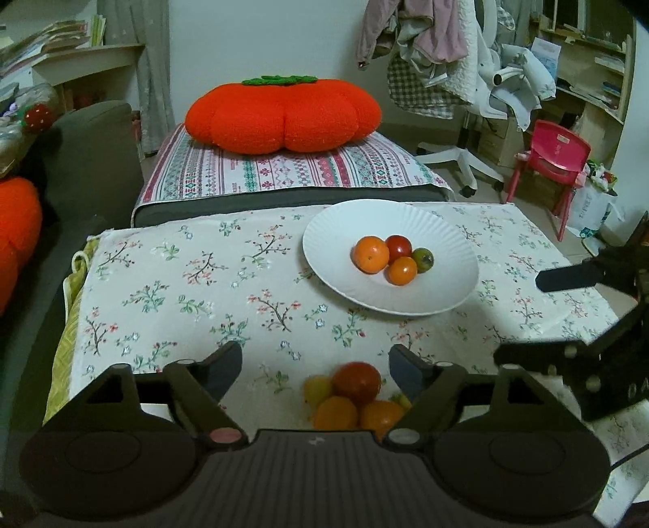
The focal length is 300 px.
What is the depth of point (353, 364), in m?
0.237
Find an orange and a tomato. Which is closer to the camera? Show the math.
Orange: pixel (370, 255), depth ≈ 33.4 cm
Tomato: pixel (357, 380), depth ≈ 22.7 cm
Depths: 22.7 < 33.4
Answer: tomato
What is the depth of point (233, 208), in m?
0.432
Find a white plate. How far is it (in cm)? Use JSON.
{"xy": [334, 232], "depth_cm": 37.6}
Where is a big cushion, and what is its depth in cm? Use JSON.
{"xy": [323, 114], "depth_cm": 41.3}
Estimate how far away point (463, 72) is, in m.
0.823
